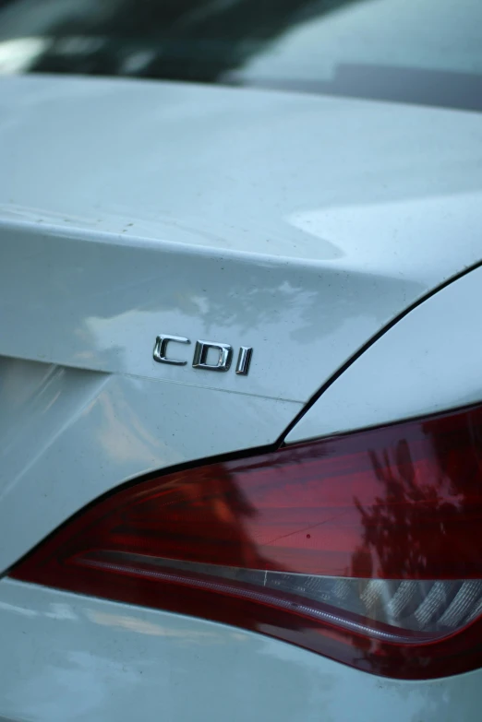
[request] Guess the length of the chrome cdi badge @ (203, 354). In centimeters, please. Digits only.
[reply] 7.8
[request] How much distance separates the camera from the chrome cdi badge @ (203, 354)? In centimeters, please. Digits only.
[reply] 99.4
